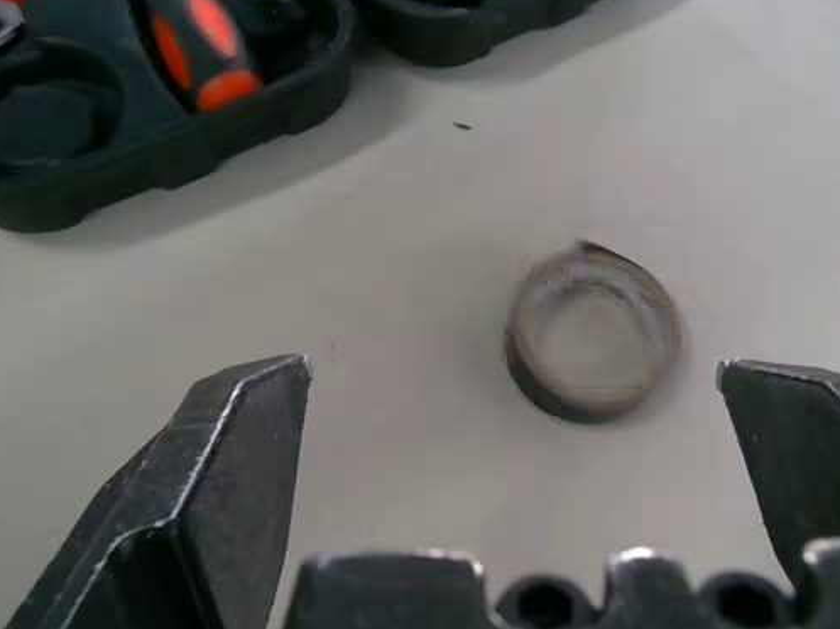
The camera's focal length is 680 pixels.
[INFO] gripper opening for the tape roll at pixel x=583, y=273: 4.8cm.
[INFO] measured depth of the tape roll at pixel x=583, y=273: 20.0cm.
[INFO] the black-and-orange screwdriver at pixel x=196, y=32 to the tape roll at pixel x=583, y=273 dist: 14.3cm.
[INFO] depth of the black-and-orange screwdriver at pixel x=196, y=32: 21.1cm.
